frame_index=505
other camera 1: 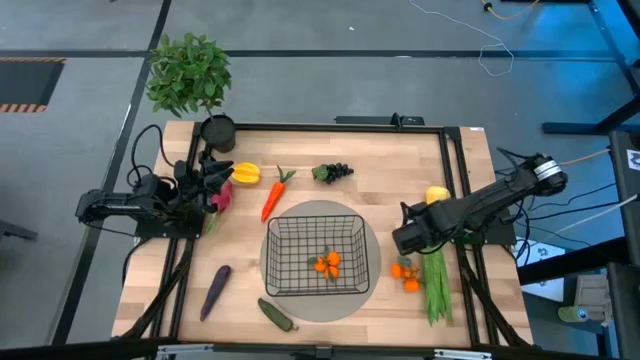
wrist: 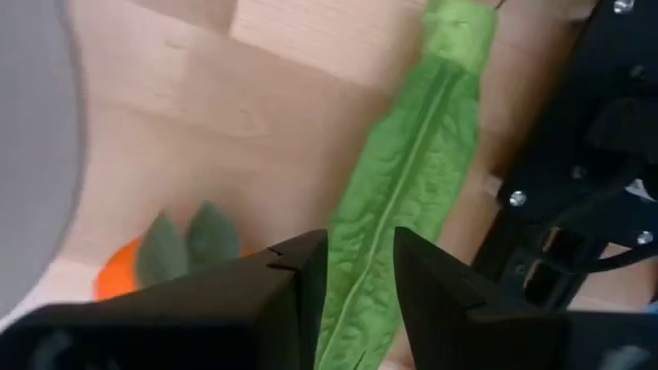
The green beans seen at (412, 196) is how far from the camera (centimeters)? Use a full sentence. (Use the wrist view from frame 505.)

The z-distance from the camera to the green beans seen at (412, 196) is 15.8cm.

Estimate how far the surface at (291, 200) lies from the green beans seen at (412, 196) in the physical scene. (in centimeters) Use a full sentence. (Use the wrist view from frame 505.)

Between the green beans seen at (412, 196) and the surface at (291, 200), the distance is 7.3cm.

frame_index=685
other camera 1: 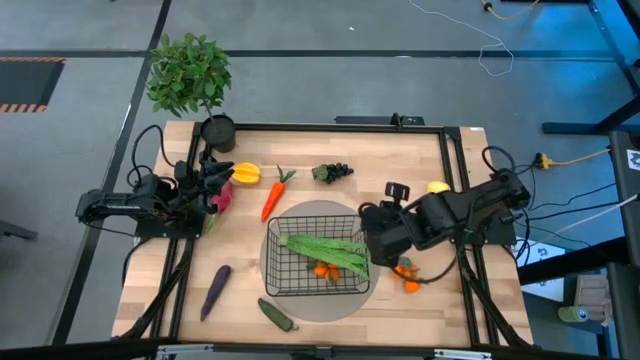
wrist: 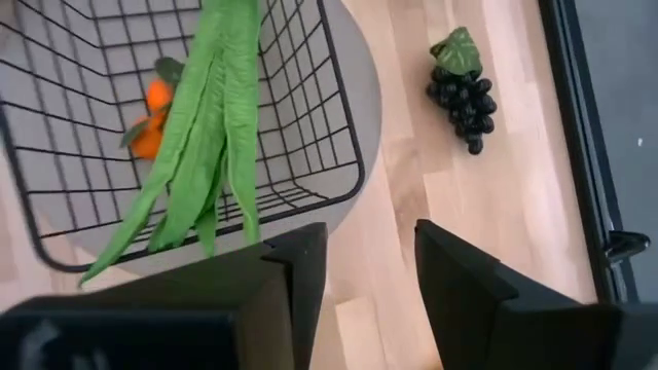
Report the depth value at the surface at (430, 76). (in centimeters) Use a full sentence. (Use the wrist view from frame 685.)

Looking through the camera, the surface at (430, 76) is about 42.7cm away.

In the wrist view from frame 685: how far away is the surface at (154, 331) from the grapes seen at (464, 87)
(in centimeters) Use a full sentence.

In the real scene, the grapes seen at (464, 87) and the surface at (154, 331) are separated by 41.3cm, point to point.

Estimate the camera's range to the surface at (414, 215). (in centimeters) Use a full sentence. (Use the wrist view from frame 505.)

The surface at (414, 215) appears at a camera distance of 16.2cm.

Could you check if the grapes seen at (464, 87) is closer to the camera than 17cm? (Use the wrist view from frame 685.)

no

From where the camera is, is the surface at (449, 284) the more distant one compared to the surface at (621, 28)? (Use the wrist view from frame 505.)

no

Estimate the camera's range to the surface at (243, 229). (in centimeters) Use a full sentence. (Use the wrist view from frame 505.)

The surface at (243, 229) lies at roughly 19.9cm from the camera.

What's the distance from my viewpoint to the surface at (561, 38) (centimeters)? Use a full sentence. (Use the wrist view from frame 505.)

Relative to the camera, the surface at (561, 38) sits at a depth of 19.0cm.

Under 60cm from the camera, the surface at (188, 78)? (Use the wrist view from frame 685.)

yes

